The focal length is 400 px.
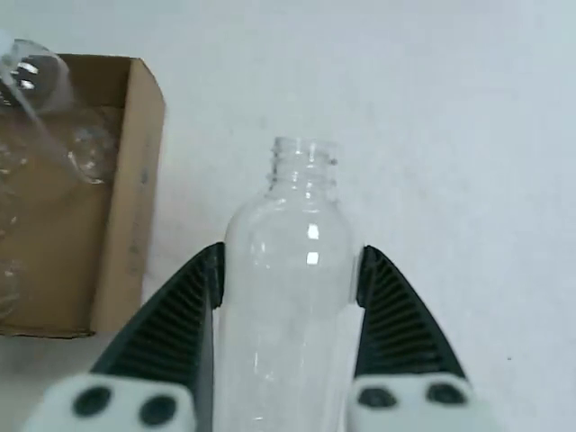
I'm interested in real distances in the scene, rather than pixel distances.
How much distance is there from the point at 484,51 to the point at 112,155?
291mm

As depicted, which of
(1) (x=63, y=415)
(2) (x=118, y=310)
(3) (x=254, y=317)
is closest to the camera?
(1) (x=63, y=415)

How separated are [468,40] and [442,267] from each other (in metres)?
0.188

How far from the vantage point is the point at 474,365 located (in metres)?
0.245

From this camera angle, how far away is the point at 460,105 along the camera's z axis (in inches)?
12.03

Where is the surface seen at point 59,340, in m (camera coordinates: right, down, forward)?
(-0.143, 0.075, 0.245)

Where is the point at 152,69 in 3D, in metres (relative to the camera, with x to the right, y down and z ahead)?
(-0.109, -0.111, 0.308)

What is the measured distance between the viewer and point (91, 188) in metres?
0.277

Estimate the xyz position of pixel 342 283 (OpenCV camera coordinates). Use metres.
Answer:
(0.016, 0.023, 0.139)

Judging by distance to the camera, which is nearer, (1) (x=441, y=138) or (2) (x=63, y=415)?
(2) (x=63, y=415)

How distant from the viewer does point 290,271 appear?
13.4 cm

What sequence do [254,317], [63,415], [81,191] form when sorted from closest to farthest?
[63,415] → [254,317] → [81,191]

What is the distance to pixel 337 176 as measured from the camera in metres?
0.284

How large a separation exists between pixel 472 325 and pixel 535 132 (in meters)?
0.153

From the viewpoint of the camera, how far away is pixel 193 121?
11.58 inches

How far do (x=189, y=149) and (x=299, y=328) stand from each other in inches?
7.33

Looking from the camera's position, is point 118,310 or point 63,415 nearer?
point 63,415

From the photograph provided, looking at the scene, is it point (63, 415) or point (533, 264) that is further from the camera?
point (533, 264)

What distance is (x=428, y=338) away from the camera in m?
0.094

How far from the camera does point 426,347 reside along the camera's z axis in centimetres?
9.2

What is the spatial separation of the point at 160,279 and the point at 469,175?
0.725ft

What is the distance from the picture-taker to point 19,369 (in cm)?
23.9

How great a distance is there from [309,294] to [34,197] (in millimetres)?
228
